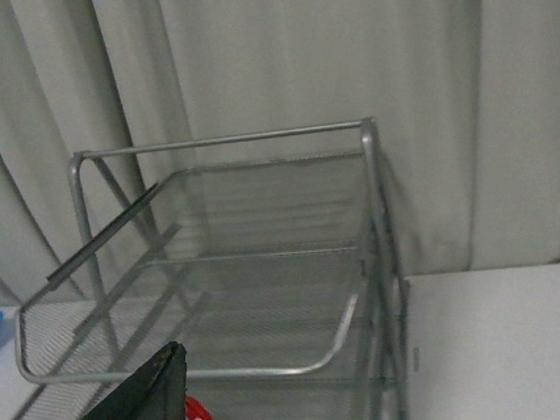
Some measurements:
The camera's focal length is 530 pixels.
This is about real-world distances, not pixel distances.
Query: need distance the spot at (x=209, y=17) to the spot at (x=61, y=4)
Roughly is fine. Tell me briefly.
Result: Estimated: 6 inches.
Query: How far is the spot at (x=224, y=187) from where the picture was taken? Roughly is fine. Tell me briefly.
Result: Approximately 25 inches.
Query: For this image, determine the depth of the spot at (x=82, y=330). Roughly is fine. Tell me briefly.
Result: It's 18 inches away.
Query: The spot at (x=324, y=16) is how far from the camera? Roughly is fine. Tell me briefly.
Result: Close to 21 inches.
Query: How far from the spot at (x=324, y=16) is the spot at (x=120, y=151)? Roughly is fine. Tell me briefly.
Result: Best guess: 9 inches.
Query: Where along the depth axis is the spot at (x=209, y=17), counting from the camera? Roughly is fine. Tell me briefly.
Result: Around 22 inches.
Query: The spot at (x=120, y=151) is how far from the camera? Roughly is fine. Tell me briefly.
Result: The spot at (x=120, y=151) sits about 20 inches away.
